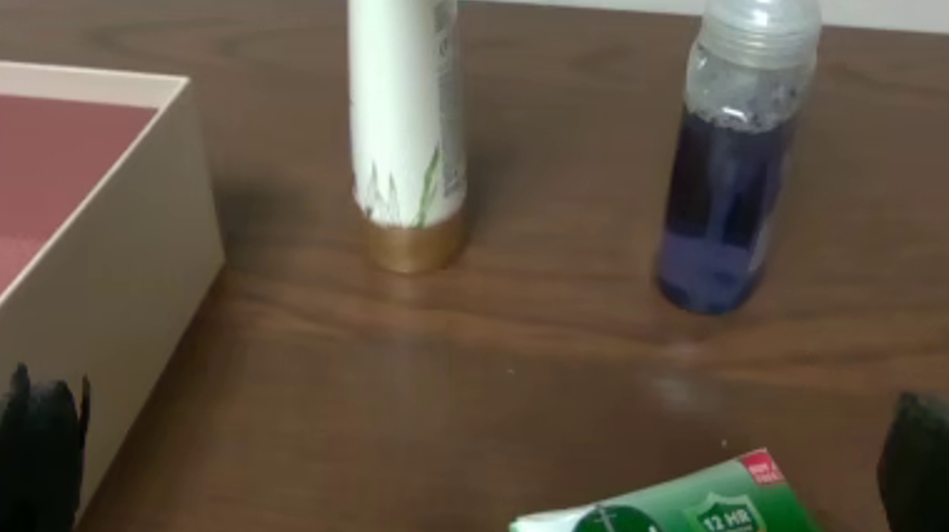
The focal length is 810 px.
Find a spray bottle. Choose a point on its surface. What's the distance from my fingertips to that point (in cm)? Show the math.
Where the fingertips would meet: at (477, 453), depth ≈ 9.5 cm
Spray bottle: at (750, 63), depth ≈ 28.9 cm
Ahead = object depth - fingertip depth = 28.9 - 9.5 = 19.4 cm
Right of the fingertips ≈ 9.7 cm
Down from the fingertips ≈ -6.8 cm
Total distance = √(ahead² + right² + down²) = √(19.4² + 9.7² + (-6.8)²) = 22.7 cm
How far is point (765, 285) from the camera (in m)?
0.353
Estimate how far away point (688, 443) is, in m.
0.284
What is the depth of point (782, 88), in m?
0.289
